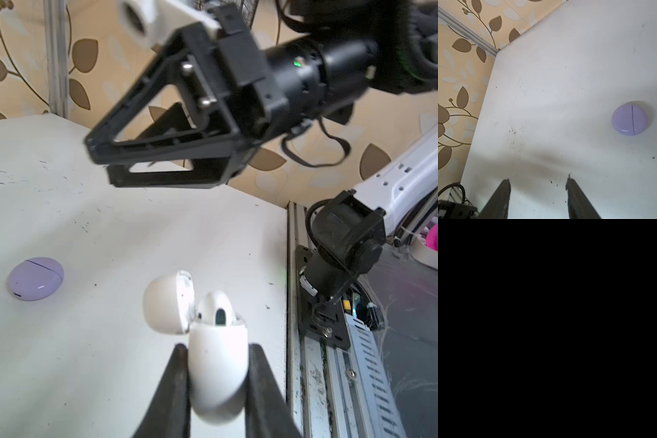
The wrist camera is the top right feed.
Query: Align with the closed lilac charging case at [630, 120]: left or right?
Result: right
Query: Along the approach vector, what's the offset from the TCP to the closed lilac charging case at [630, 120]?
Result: 0.11 m
